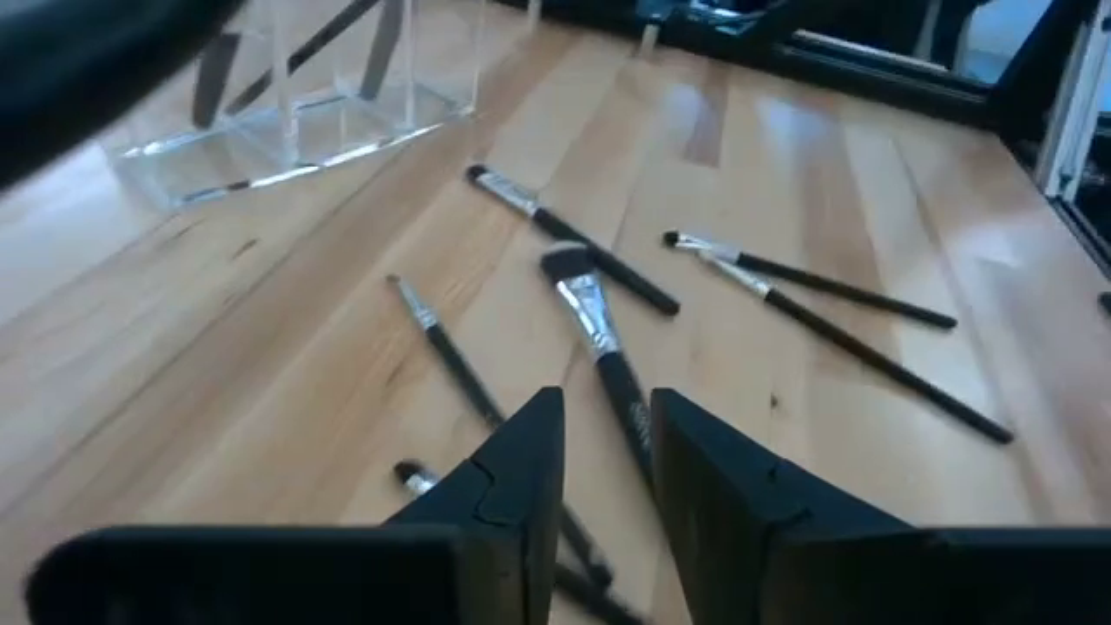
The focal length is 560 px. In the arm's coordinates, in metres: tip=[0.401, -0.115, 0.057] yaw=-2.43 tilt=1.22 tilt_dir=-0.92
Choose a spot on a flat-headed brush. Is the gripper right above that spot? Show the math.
Flat-headed brush: at (591, 313)
Going straight down, the gripper lands at: (560, 580)
Offset right in the image ≈ 0.010 m
Offset up in the image ≈ 0.102 m
Image right, in the arm's axes = (cos(yaw), sin(yaw)) = (cos(-2.43), sin(-2.43)) = (-0.757, -0.653)
Image up, in the arm's axes = (-sin(yaw), cos(yaw)) = (0.653, -0.757)
Move = offset right × image right + offset up × image up = 0.010 × (-0.757, -0.653) + 0.102 × (0.653, -0.757) = (0.059, -0.084) m
Goal = tip + move = (0.401, -0.115) + (0.059, -0.084) = (0.460, -0.199) m
Length of the move = √(0.059² + (-0.084)²) = 0.103 m
Lined up (within 0.02 m)? 0.103 ≥ 0.02, so no
